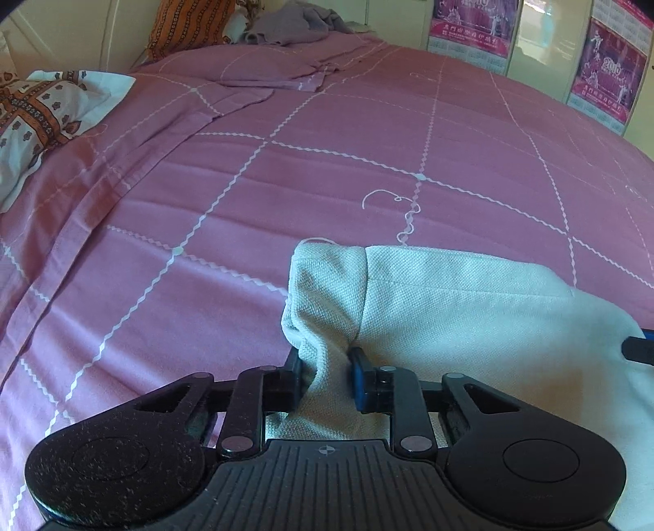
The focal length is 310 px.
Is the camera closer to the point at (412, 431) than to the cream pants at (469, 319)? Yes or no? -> Yes
